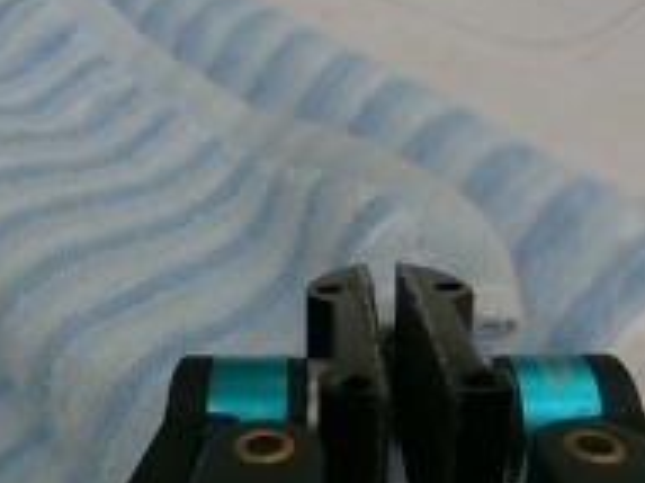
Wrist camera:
**camera to the point at x=491, y=5 distance pls
[a] 236 millimetres
[b] 133 millimetres**
[a] 236 millimetres

**Quick check: how far is the point at x=96, y=130 from the point at x=25, y=79?
[a] 60 millimetres
[b] 90 millimetres
[c] 27 millimetres
[d] 40 millimetres**
[d] 40 millimetres

**Which is the far one, the point at x=582, y=184 or the point at x=96, y=130?
[a] the point at x=582, y=184
[b] the point at x=96, y=130**
[b] the point at x=96, y=130

**The point at x=464, y=379 is how far from the camera?
[a] 121 millimetres
[b] 74 millimetres
[c] 197 millimetres
[d] 46 millimetres**
[b] 74 millimetres

